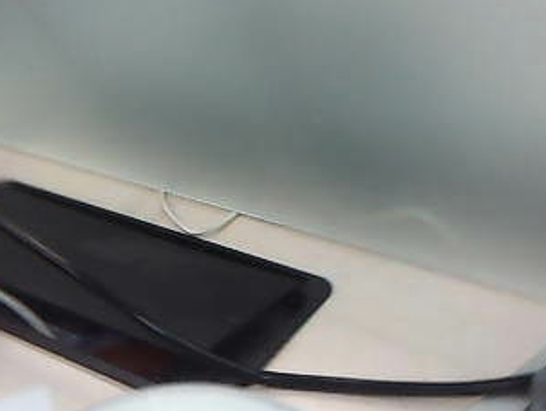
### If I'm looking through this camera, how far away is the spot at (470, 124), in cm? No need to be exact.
Roughly 39 cm.

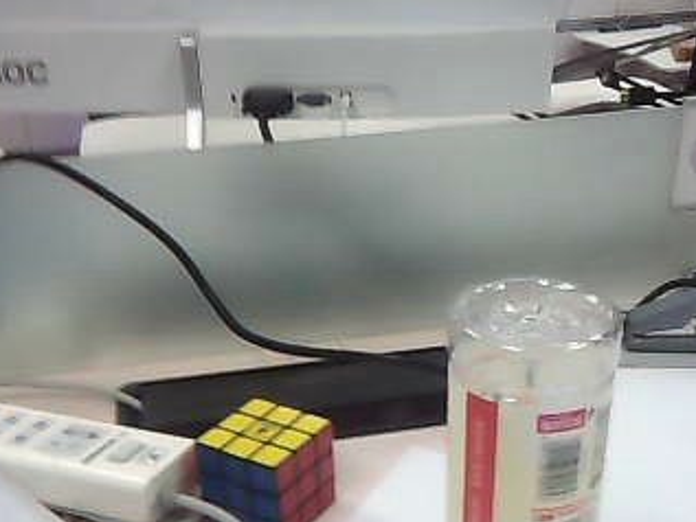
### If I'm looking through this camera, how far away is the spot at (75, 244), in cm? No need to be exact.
Roughly 73 cm.

